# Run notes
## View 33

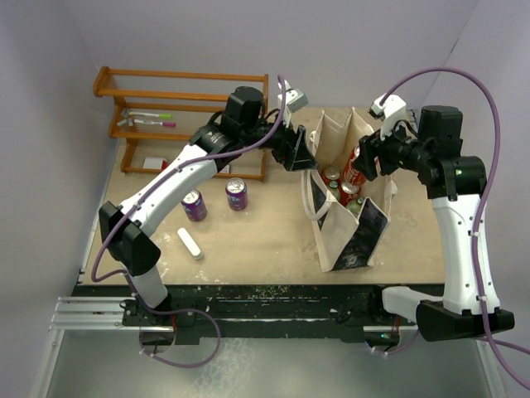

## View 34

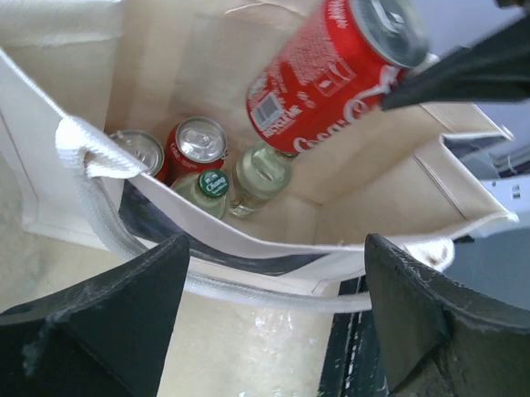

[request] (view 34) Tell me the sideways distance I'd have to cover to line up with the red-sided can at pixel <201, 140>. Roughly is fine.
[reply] left by 9 centimetres
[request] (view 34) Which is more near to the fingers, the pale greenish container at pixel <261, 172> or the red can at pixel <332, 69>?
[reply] the red can
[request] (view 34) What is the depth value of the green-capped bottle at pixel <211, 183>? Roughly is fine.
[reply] 31 centimetres
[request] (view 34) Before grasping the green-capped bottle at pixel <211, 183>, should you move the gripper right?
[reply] no
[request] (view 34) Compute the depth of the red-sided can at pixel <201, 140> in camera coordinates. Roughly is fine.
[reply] 38 centimetres
